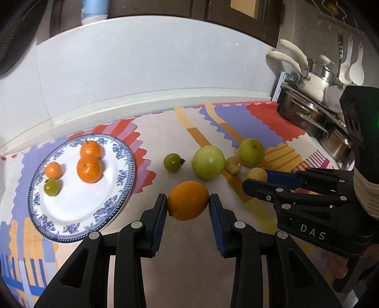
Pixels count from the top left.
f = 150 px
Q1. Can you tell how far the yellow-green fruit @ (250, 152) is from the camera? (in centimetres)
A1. 21.9 centimetres.

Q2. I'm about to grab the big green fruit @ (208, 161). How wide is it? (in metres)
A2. 0.049 metres.

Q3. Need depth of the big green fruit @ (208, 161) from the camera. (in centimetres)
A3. 19.7 centimetres.

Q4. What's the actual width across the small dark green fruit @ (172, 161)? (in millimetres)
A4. 28 millimetres.

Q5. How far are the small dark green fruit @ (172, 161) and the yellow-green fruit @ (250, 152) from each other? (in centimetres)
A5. 12.4 centimetres.

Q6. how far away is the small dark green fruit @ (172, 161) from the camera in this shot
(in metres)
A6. 0.209 metres.

